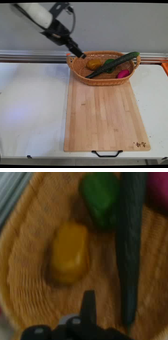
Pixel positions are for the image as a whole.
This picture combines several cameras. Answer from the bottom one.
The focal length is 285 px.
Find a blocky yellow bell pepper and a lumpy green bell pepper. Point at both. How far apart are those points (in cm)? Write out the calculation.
Blocky yellow bell pepper: pixel (69, 252), depth ~ 38.5 cm
Lumpy green bell pepper: pixel (100, 195), depth ~ 41.0 cm
Gap across the image ~ 9.1 cm
Depth gap = 41.0 - 38.5 = 2.5 cm
Total distance = sqrt(gap across the image**2 + depth gap**2) = sqrt(9.1**2 + 2.5**2) = 9.4 cm
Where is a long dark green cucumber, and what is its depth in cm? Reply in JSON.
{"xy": [131, 224], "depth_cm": 37.1}
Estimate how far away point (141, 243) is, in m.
0.446
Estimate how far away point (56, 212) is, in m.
0.462
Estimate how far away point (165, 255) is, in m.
0.435
